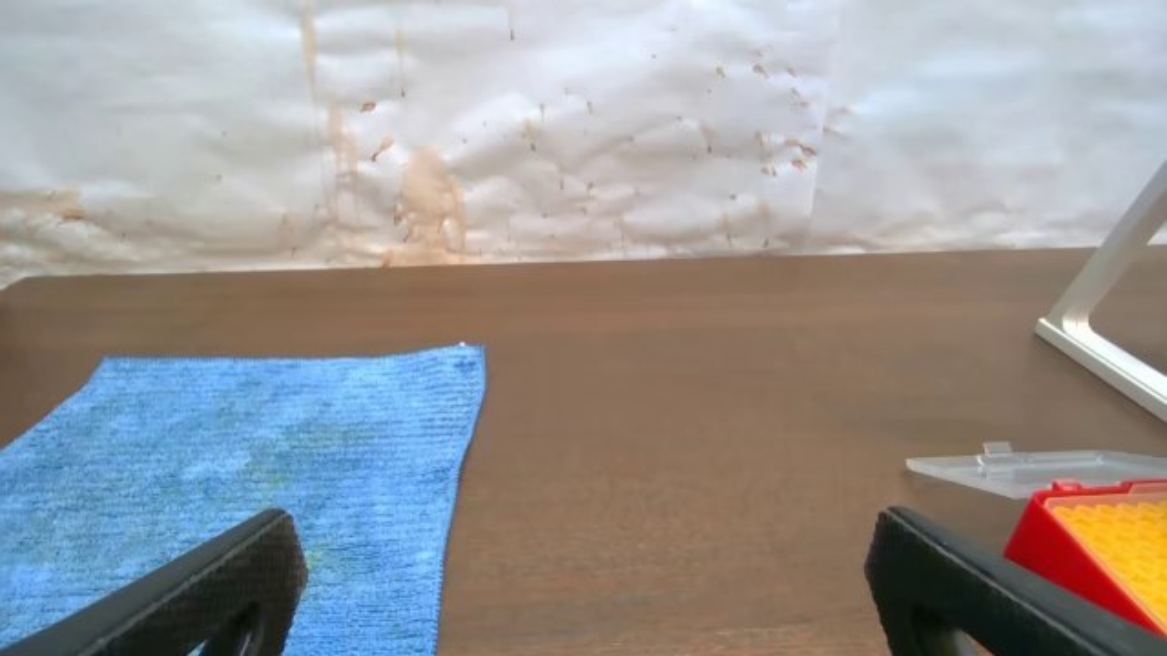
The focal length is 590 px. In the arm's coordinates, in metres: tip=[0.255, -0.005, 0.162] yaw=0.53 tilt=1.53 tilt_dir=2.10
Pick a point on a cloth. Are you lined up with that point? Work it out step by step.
Cloth: at (188, 443)
Going straight down, the gripper lands: below the image
Error right in the image ≈ -0.257 m
Error up in the image ≈ 0.208 m
Image right, in the arm's axes = (cos(yaw), sin(yaw)) = (cos(0.53), sin(0.53)) = (0.863, 0.506)
Image up, in the arm's axes = (-sin(yaw), cos(yaw)) = (-0.506, 0.863)
Move = error right * image right + error up * image up = -0.257 * (0.863, 0.506) + 0.208 * (-0.506, 0.863) = (-0.327, 0.049) m
Target = tip + move = (0.255, -0.005) + (-0.327, 0.049) = (-0.072, 0.044) m
Distance to move = sqrt((-0.327)^2 + 0.049^2) = 0.331 m
Lined up (within 0.02 m)? 0.331 >= 0.02, so no
